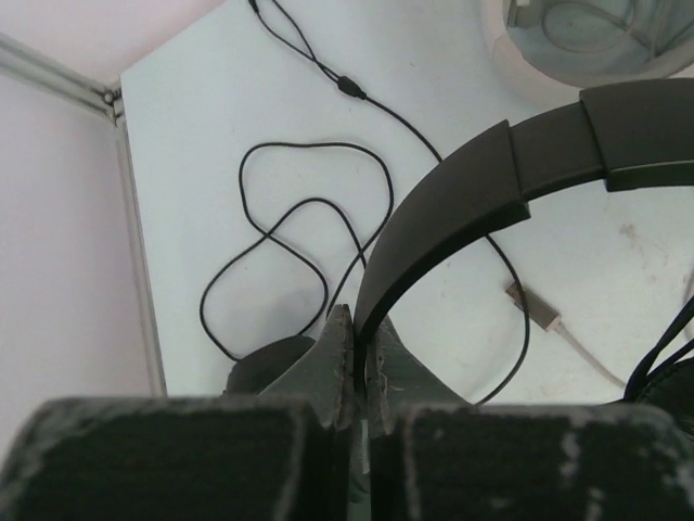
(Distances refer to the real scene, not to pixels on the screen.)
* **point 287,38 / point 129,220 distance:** 0.330 m.
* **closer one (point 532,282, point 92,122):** Point 532,282.
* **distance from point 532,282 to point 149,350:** 0.474 m.
